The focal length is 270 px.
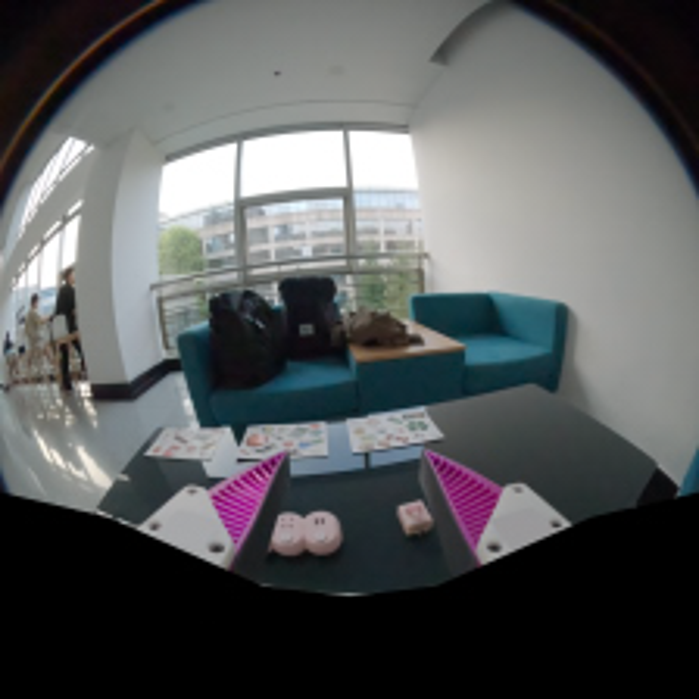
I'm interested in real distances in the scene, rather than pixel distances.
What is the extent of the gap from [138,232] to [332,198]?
2343 millimetres

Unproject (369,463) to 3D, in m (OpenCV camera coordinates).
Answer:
(0.039, 0.229, 0.513)

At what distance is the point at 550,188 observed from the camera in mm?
975

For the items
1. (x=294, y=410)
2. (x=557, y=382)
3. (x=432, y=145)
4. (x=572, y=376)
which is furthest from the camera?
(x=432, y=145)

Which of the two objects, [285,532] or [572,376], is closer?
[285,532]

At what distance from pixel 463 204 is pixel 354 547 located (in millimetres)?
2454

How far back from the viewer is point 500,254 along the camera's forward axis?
5.363ft

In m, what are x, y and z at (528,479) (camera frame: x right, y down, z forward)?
(0.335, 0.245, 0.383)

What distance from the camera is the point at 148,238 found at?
7.800ft

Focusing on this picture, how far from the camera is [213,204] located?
8.771 feet

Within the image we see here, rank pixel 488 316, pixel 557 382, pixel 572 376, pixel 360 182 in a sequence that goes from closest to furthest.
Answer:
pixel 572 376 → pixel 557 382 → pixel 488 316 → pixel 360 182

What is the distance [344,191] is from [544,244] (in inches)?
93.68

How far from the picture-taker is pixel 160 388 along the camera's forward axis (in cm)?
228.4

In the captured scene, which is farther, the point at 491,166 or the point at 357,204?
the point at 357,204

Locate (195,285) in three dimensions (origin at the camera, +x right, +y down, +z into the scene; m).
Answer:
(-1.840, -0.749, 2.804)

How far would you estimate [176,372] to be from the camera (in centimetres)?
277.7

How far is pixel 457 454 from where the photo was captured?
0.507m

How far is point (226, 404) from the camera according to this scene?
979 millimetres

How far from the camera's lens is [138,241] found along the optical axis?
7.166 feet

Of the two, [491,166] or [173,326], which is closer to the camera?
[491,166]

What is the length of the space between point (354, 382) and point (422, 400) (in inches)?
11.71

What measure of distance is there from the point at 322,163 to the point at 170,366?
121.23 inches

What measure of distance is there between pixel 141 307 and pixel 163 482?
2.845 meters
